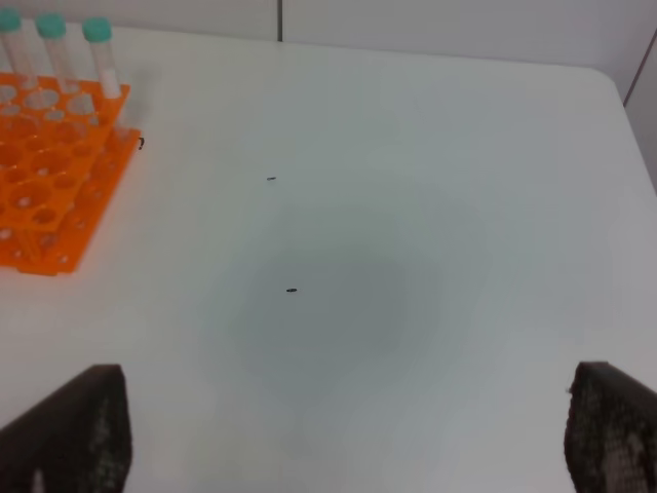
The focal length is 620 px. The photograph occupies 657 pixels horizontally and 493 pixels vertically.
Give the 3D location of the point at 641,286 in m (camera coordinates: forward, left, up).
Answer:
(0.490, -0.241, -0.030)

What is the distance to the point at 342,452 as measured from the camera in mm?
391

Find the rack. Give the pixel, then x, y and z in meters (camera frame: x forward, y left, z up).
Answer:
(51, 175), at (0.462, 0.204, 0.053)

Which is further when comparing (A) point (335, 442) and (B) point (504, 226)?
(B) point (504, 226)

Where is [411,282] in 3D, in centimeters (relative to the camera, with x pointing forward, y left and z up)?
(48.1, -6.2, -2.7)

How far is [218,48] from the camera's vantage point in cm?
68.1

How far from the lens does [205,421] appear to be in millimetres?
401

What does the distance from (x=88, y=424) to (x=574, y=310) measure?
1.397 ft

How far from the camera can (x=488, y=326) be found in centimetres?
45.8

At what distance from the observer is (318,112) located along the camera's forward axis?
0.615m

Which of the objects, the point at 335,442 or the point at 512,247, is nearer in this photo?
the point at 335,442

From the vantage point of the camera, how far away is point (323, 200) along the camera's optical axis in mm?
535

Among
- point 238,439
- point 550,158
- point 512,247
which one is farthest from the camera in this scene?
point 550,158

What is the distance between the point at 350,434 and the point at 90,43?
0.353 m

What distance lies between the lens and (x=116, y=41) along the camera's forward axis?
0.678 metres

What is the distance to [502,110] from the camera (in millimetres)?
630

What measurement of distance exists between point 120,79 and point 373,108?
0.256m

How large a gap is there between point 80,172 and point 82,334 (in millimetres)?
121
